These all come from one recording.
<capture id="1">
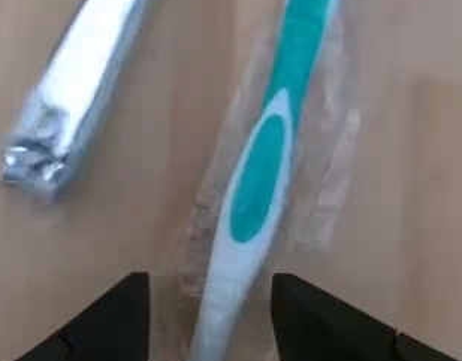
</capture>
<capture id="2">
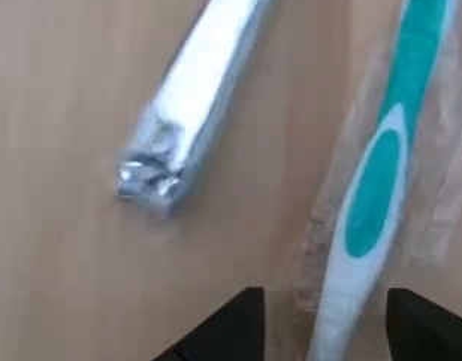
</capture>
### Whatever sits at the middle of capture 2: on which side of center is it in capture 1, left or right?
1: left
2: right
1: left

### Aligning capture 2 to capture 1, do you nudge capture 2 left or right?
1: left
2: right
1: left

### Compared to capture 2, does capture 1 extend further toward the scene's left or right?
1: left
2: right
2: right

